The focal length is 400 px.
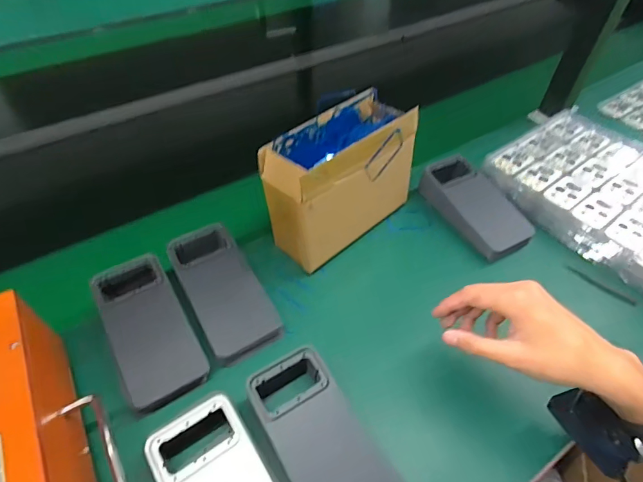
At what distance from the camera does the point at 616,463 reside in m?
0.33

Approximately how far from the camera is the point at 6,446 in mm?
275

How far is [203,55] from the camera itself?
148.2 cm

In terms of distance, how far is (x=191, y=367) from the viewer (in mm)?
400

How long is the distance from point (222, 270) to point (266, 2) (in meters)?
1.17

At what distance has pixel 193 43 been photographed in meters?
1.44

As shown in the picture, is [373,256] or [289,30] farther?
[289,30]

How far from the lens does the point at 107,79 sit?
1.37 m

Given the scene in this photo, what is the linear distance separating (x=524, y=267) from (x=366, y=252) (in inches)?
8.11

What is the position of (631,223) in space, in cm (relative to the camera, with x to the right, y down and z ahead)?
(39.3, -2.2, 50.6)

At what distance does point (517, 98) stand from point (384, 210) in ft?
1.45

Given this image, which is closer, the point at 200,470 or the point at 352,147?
the point at 200,470

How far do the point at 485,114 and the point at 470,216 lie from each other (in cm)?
41.2

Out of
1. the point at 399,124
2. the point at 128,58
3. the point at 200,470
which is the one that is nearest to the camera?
the point at 200,470

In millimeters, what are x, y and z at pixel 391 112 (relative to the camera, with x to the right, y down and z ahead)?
(86, -157, 486)

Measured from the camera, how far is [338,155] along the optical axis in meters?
0.42

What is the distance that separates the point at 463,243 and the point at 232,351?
332 mm

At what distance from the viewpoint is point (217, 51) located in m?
1.48

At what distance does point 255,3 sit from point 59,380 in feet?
4.56

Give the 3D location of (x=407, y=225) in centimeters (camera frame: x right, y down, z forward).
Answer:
(12.0, -2.1, 56.0)

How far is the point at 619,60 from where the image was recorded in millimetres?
832

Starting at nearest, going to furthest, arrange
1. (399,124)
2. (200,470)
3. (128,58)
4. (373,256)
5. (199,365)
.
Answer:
(200,470), (199,365), (399,124), (373,256), (128,58)

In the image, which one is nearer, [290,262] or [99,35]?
[290,262]
